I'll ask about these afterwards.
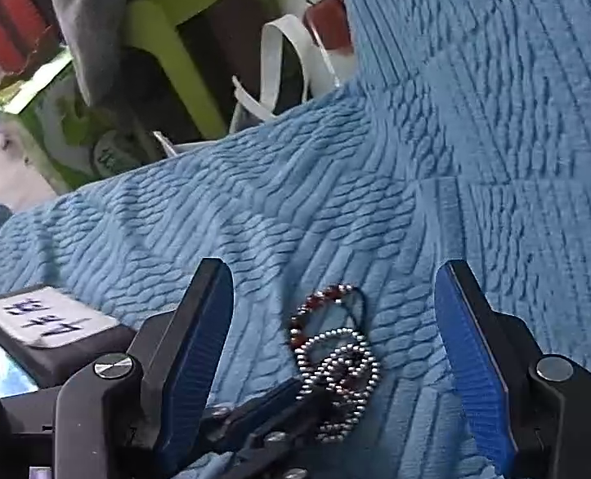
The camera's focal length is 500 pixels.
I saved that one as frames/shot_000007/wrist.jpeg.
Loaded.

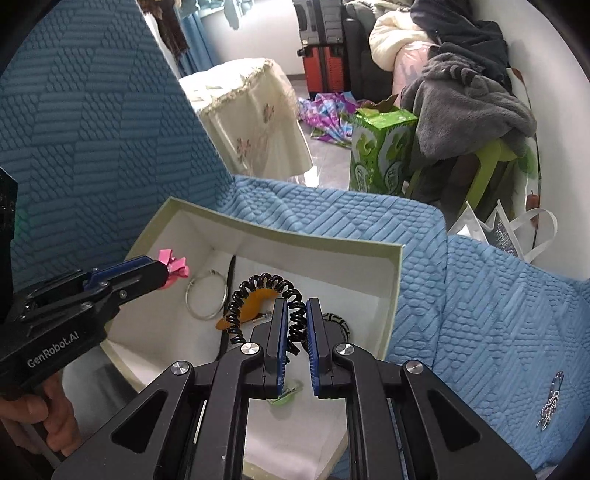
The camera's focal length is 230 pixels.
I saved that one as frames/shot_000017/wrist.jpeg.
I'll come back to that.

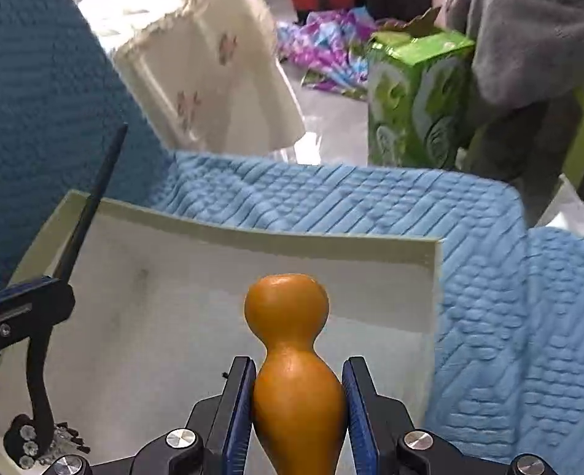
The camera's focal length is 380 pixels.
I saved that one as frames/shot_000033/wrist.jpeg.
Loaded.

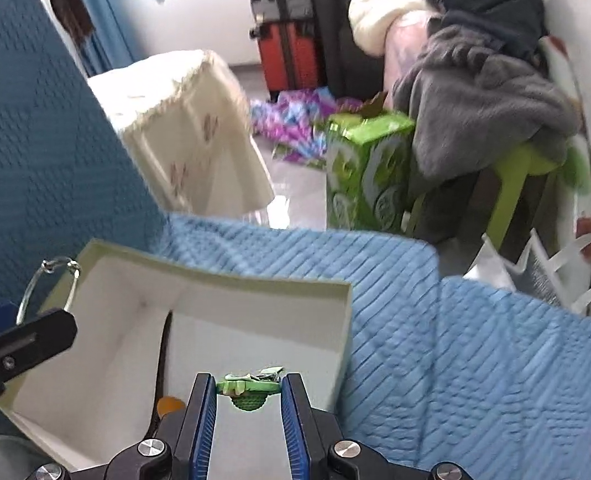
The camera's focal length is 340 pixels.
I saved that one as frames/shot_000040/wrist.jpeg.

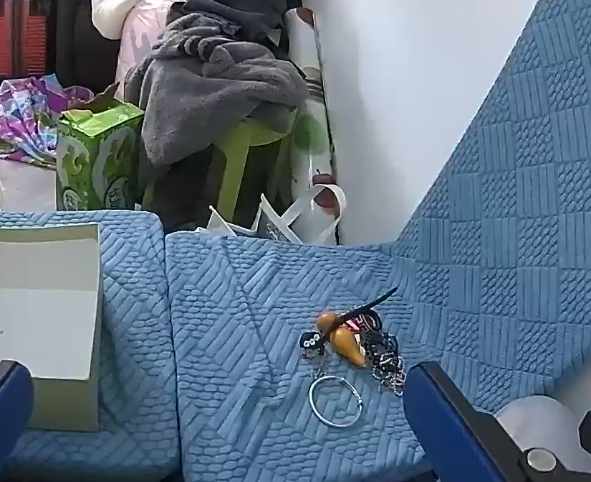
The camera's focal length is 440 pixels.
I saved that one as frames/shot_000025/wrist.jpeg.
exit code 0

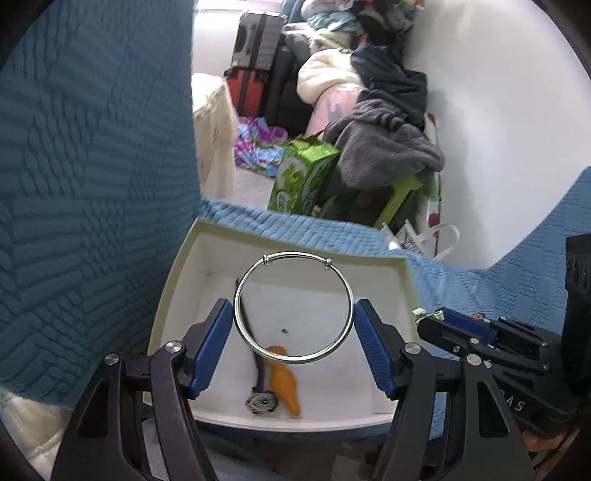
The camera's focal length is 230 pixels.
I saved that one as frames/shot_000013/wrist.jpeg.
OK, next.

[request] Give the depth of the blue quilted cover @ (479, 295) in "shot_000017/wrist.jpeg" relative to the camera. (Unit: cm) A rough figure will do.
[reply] 20 cm
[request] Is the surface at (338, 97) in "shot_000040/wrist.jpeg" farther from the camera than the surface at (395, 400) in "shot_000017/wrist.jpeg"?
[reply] Yes
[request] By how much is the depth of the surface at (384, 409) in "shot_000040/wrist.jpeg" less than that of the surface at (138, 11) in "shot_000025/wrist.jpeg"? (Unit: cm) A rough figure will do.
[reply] 76 cm
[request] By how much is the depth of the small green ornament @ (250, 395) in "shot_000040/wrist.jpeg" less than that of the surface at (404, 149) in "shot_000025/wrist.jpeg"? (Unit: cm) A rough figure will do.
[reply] 69 cm
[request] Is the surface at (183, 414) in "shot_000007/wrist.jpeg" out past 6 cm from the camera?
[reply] Yes
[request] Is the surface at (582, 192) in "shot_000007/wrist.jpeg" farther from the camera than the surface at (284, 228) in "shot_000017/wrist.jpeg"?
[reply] No
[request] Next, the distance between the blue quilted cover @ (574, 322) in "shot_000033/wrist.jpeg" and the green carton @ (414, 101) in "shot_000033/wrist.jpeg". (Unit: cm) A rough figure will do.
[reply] 48 cm
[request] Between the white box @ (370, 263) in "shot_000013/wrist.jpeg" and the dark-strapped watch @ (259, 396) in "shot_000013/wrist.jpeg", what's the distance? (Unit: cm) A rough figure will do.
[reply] 19 cm
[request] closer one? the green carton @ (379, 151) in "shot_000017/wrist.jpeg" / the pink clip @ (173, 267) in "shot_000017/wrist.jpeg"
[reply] The pink clip
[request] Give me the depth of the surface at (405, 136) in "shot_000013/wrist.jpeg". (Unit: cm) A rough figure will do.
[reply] 56 cm
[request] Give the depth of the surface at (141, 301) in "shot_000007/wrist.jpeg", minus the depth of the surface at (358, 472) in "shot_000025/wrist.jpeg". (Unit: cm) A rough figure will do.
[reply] -10 cm
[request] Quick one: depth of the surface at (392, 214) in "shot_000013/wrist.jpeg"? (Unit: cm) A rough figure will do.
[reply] 71 cm
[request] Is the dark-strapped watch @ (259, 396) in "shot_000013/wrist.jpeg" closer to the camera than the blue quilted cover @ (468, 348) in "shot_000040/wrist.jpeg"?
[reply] Yes
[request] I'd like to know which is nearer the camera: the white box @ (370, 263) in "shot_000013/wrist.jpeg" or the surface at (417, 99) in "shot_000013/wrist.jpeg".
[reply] The white box @ (370, 263) in "shot_000013/wrist.jpeg"
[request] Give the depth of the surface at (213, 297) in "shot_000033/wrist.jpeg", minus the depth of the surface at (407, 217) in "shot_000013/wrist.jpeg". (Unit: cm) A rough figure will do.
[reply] -55 cm
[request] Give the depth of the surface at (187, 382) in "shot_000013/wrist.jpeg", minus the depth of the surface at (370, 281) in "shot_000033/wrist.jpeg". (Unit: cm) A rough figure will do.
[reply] -12 cm
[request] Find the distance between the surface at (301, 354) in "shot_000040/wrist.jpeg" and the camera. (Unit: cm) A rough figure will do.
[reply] 28 cm
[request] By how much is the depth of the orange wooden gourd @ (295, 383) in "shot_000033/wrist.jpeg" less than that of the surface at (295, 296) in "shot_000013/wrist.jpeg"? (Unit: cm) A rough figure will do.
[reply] 20 cm
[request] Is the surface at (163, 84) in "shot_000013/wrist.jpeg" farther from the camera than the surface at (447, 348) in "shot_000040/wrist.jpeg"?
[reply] No
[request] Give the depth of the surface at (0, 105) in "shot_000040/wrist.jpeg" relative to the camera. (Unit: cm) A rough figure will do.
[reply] 20 cm
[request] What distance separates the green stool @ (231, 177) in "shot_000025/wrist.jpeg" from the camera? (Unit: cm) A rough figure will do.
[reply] 89 cm
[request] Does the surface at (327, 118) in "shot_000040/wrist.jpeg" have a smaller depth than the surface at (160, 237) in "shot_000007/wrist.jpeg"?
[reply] No
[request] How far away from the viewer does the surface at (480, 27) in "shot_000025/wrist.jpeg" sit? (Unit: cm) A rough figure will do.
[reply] 61 cm
